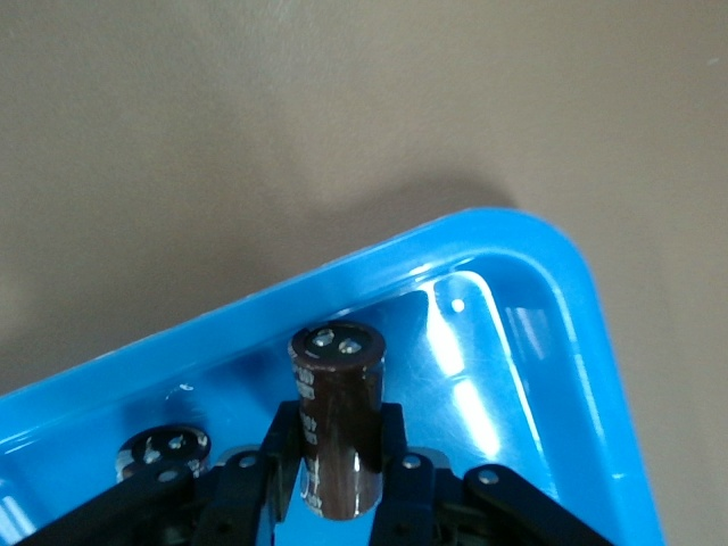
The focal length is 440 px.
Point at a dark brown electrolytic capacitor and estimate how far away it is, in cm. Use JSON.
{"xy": [337, 357], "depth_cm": 12.8}
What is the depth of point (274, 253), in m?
0.158
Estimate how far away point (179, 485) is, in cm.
10.6
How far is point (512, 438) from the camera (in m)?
0.178
